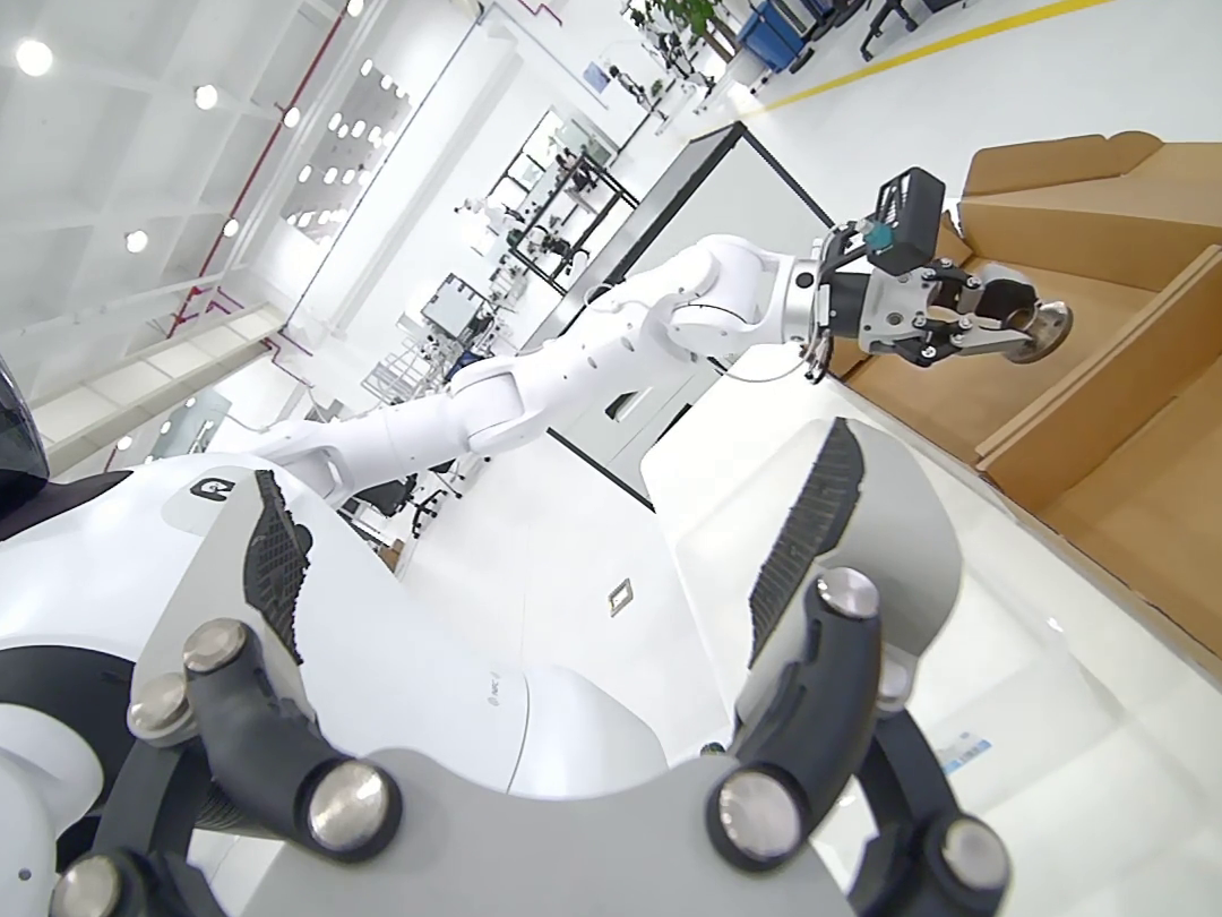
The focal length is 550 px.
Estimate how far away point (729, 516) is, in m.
0.699
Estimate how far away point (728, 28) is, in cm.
403.1
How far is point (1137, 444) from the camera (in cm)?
35.2
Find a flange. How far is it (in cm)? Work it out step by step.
Location: (1046, 325)
Edge pixels: (1022, 363), (1065, 304)
Size in the image = √((1065 − 1022)² + (363 − 304)²) = 73 px
Actual size ≈ 5.3 cm
Distance = focal length × actual size ÷ size in the image = 550 × 5.3 ÷ 73 = 39.9 cm
